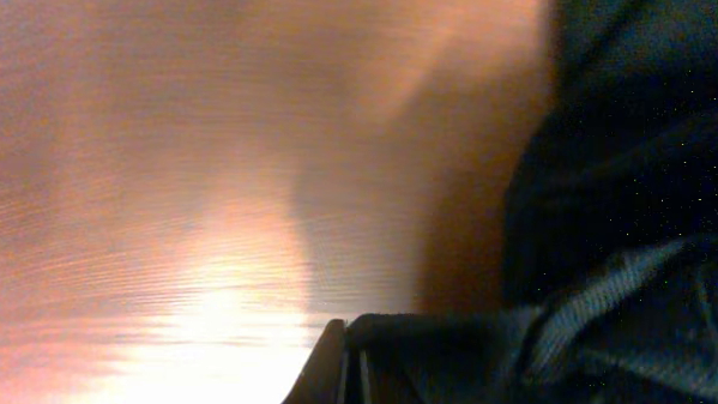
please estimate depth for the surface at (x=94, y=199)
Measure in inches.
Roughly 7.5 inches.
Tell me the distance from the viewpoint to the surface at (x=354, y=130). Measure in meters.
Its depth is about 0.136 meters.
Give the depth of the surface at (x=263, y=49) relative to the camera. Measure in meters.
Close to 0.138 meters.
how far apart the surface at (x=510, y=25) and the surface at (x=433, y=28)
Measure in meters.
Best guess: 0.022 meters.
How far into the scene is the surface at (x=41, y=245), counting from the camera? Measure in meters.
I'd estimate 0.215 meters.
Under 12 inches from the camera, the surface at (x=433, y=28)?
Yes.
